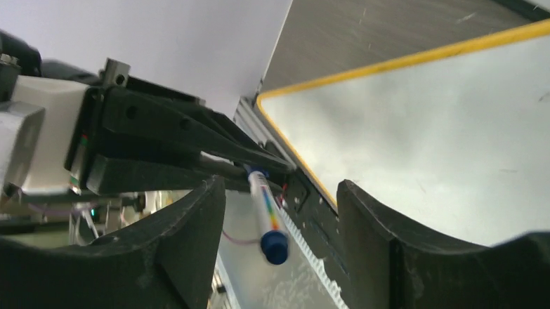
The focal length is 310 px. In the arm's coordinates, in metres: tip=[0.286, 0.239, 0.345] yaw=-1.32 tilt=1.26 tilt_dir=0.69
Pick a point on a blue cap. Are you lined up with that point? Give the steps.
Blue cap: at (275, 241)
Where the gripper would land if lowered straight down: (457, 186)
Gap right in the image ≈ 0.029 m (measured in the arm's xy plane; from this camera angle, the point appears left of the landing spot)
Gap up in the image ≈ -0.023 m
Image right, in the arm's axes = (cos(yaw), sin(yaw)) = (cos(-1.32), sin(-1.32)) = (0.248, -0.969)
Image up, in the arm's axes = (-sin(yaw), cos(yaw)) = (0.969, 0.248)
Move = gap right × image right + gap up × image up = 0.029 × (0.248, -0.969) + (-0.023) × (0.969, 0.248) = (-0.015, -0.034) m
New position = tip + move = (0.286, 0.239) + (-0.015, -0.034) = (0.271, 0.205) m
Distance to move = √((-0.015)² + (-0.034)²) = 0.037 m
Lined up (within 0.02 m)? 0.037 ≥ 0.02, so no
